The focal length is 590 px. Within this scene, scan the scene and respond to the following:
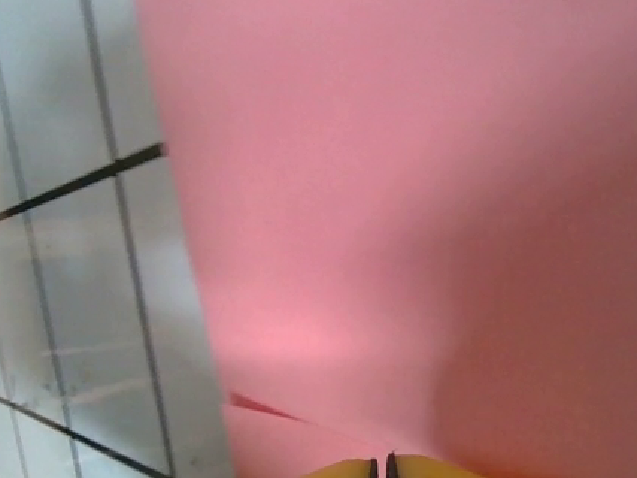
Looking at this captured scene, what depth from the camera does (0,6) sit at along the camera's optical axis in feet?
0.801

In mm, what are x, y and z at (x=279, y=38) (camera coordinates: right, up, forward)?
(-7, 38, 115)

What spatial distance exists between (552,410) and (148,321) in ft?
0.439

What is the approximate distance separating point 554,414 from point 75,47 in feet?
0.590

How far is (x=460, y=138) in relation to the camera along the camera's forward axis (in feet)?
0.281

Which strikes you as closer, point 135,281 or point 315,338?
point 315,338

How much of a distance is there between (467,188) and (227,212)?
0.068m

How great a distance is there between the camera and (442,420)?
0.096m

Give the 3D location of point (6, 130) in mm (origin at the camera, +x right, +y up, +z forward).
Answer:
(-131, 45, 264)

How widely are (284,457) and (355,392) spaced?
0.035m

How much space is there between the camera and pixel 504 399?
0.086 meters

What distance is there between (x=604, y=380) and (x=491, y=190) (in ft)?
0.098

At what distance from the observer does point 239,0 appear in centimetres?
12.3

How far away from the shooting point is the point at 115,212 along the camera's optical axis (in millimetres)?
189

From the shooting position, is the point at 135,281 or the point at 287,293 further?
the point at 135,281

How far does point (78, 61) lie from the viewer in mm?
194

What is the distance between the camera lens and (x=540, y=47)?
0.074 meters

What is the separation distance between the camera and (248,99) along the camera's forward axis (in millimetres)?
125

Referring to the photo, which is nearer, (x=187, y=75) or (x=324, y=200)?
(x=324, y=200)

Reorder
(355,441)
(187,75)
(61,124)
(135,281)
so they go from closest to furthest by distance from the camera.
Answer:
1. (355,441)
2. (187,75)
3. (135,281)
4. (61,124)

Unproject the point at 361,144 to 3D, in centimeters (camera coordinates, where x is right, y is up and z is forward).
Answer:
(0.8, 1.6, 10.2)

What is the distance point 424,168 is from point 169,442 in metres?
0.135

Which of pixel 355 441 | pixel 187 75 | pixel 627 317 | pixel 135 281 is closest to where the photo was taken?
pixel 627 317
